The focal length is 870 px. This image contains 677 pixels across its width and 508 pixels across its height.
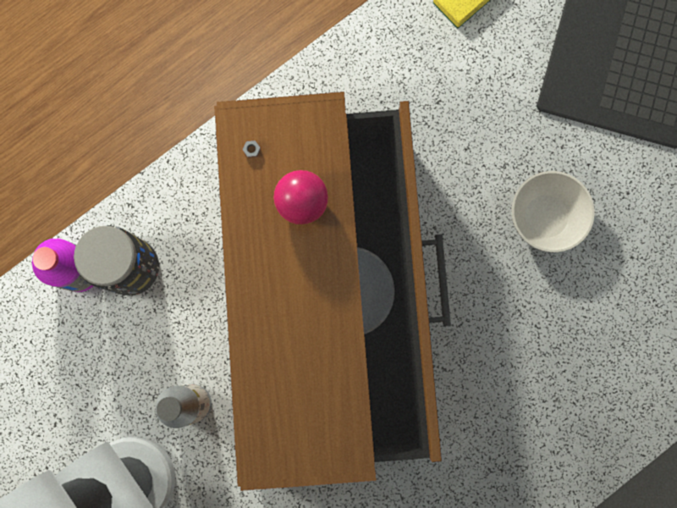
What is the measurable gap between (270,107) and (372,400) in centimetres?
43.4

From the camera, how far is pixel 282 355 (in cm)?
107.4

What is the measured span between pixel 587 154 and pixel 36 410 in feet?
2.908

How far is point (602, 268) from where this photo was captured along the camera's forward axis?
125.8cm

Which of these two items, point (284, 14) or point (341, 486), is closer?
point (341, 486)

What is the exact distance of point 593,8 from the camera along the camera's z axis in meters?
1.295

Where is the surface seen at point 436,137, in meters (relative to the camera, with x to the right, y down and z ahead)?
(0.145, -0.173, 1.288)

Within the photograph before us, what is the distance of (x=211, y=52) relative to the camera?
2.286 meters

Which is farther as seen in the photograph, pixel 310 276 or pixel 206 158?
pixel 206 158

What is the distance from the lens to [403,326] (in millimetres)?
1240

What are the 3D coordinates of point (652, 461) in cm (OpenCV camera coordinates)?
(44.2, 29.3, 121.9)

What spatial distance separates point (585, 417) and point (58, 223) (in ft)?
4.933

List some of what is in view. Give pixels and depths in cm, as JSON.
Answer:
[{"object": "bottle", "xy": [58, 266], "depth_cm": 115.0}, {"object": "nut", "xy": [248, 146], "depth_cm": 110.2}, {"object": "jar", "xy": [116, 261], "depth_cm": 113.2}]

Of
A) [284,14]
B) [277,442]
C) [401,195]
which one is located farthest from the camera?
[284,14]

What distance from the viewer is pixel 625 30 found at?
1.289 metres

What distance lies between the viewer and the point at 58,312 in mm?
1267

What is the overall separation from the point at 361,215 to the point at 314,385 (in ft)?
0.981

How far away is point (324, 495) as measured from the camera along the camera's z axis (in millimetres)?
1225
